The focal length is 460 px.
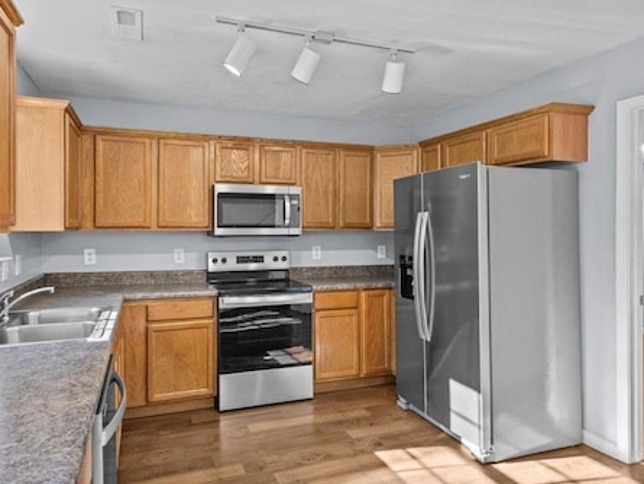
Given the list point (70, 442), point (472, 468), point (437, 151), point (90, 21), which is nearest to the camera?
point (70, 442)

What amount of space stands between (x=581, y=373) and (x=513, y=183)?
51.7 inches

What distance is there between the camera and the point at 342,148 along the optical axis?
13.7ft

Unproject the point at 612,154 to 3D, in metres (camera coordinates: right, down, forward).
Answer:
(1.73, -0.53, 2.90)

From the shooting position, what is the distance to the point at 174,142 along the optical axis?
3584 millimetres

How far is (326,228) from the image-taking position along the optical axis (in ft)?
13.7

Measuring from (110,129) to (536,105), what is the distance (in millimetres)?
3137

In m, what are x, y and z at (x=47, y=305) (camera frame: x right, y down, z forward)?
(-1.66, 0.38, 2.67)

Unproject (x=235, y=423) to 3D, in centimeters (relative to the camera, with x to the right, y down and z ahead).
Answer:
(-62, 128, 326)

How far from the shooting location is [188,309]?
11.1 feet

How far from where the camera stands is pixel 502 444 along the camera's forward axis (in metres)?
2.89

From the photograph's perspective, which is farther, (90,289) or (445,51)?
(90,289)

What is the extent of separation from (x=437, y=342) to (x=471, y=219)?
0.88m

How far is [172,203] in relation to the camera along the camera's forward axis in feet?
11.8

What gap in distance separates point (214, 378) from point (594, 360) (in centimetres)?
256

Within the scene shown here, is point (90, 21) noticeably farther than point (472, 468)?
No

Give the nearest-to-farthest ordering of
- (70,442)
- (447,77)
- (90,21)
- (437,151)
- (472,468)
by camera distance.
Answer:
(70,442) < (90,21) < (472,468) < (447,77) < (437,151)

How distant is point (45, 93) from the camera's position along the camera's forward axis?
3391mm

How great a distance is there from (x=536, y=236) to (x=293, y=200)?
1854 mm

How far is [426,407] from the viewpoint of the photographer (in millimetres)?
3332

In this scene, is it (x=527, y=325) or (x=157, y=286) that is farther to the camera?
(x=157, y=286)

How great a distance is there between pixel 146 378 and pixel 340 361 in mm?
1556

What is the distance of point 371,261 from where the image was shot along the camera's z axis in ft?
15.4
